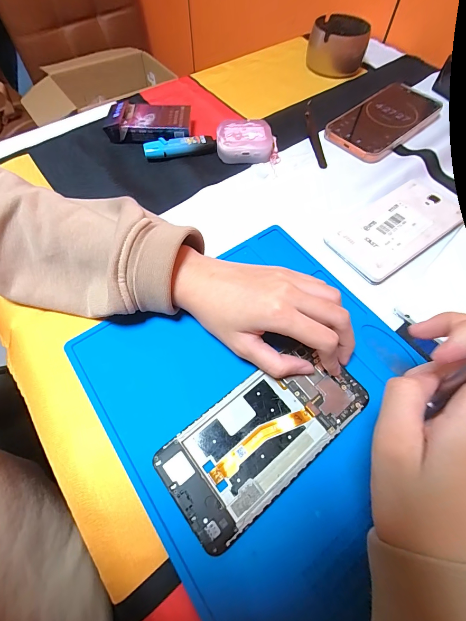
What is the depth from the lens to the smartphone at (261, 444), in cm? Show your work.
Edge pixels: (345, 369), (190, 529)
True size parallel to the image plane ≈ 15.7 cm
Size in pixels = sqrt((345 - 190)^2 + (529 - 369)^2) = 223 px
Focal length ≈ 300 px
Depth = focal length * true size / size in pixels = 300 * 15.7 / 223 = 21.1 cm
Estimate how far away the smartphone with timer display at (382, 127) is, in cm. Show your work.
Edge pixels: (343, 150), (425, 95)
True size parallel to the image plane ≈ 13.0 cm
Size in pixels = sqrt((425 - 343)^2 + (150 - 95)^2) = 99 px
Depth = focal length * true size / size in pixels = 300 * 13.0 / 99 = 39.4 cm
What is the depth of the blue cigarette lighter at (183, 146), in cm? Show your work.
Edge pixels: (143, 150), (215, 143)
True size parallel to the image plane ≈ 8.8 cm
Size in pixels = sqrt((215 - 143)^2 + (150 - 143)^2) = 72 px
Depth = focal length * true size / size in pixels = 300 * 8.8 / 72 = 36.7 cm
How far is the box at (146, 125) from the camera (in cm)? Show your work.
Edge pixels: (104, 122), (190, 124)
True size parallel to the image plane ≈ 10.8 cm
Size in pixels = sqrt((190 - 104)^2 + (124 - 122)^2) = 86 px
Depth = focal length * true size / size in pixels = 300 * 10.8 / 86 = 37.7 cm
